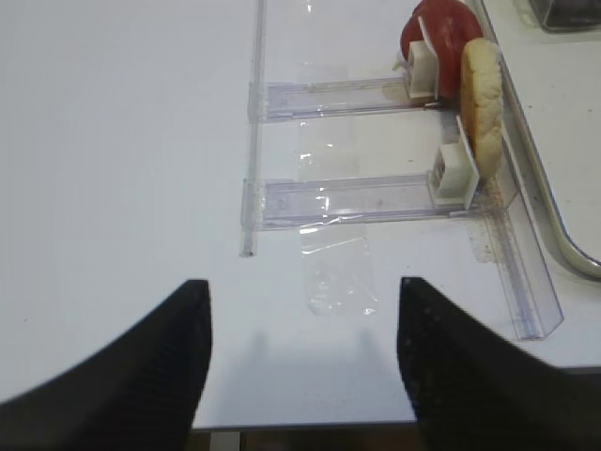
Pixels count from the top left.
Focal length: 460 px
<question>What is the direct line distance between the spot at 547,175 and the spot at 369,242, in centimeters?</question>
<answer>12.3 cm</answer>
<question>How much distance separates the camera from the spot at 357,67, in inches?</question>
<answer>15.7 in</answer>
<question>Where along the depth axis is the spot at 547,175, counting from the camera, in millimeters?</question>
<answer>302 mm</answer>
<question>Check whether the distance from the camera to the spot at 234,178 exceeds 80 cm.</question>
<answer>No</answer>
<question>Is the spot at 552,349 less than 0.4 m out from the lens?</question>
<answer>Yes</answer>
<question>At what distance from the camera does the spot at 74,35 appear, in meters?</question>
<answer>0.456 m</answer>
